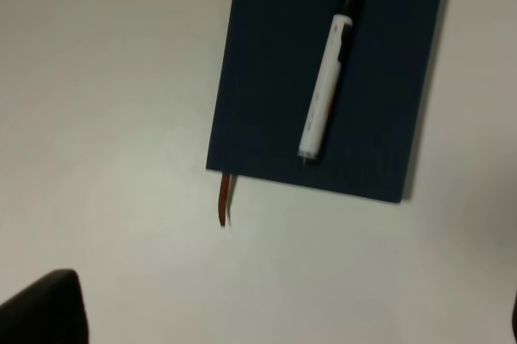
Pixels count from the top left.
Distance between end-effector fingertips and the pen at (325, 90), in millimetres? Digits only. 263
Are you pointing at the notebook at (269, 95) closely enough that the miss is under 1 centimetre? nope
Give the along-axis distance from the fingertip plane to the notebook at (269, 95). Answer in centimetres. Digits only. 28.1
